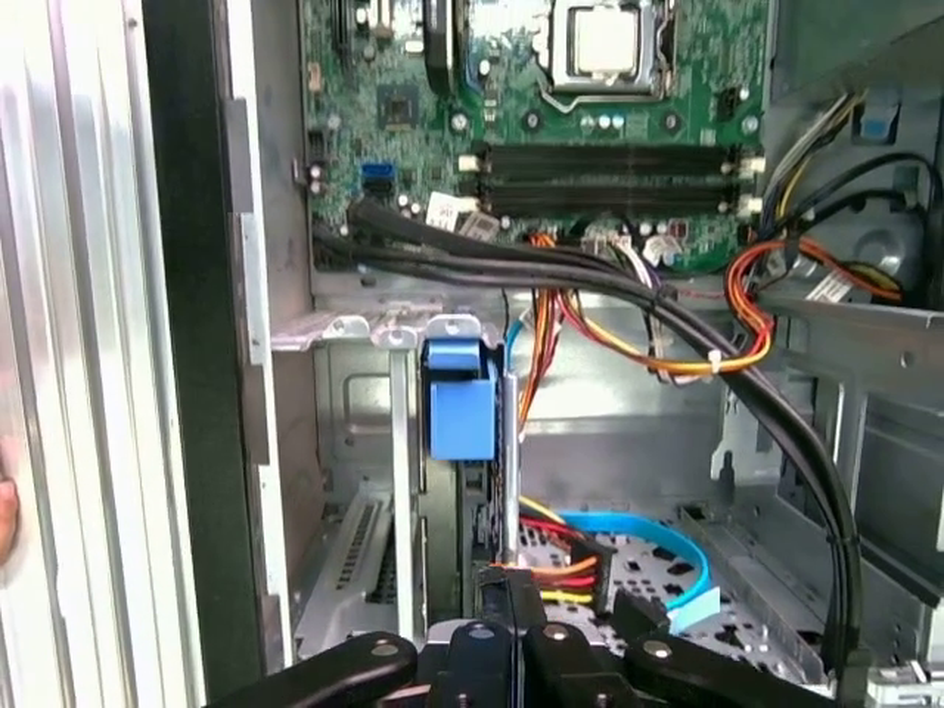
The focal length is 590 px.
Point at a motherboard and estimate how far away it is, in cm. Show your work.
Location: (496, 118)
Edges: (309, 137), (758, 137)
Apparent size = 758 - 309 = 449 px
Physical size: about 24.4 cm
Depth = focal length * physical size / apparent size = 590 * 24.4 / 449 = 32.1 cm
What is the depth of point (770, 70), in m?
0.32
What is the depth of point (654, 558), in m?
0.32
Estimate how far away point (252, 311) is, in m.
0.17
